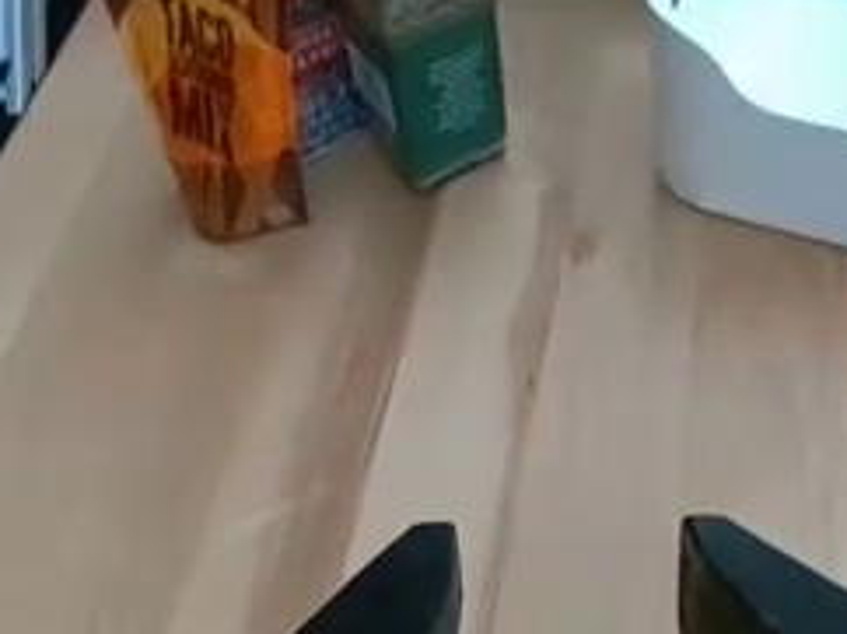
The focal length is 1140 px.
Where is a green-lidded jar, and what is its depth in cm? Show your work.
Location: (421, 22)
Endpoints: (355, 33), (495, 1)
Apparent span = √((495 - 355)² + (33 - 1)²) = 144 px
Actual span ≈ 4.6 cm
Depth = focal length · actual span / apparent span = 1140 · 4.6 / 144 = 36.4 cm
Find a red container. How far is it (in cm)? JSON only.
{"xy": [327, 50], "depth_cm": 40.5}
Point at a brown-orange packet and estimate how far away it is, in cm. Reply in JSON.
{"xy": [208, 61], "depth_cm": 36.9}
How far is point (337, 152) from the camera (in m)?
0.436
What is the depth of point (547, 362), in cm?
37.1
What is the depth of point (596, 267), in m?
0.392
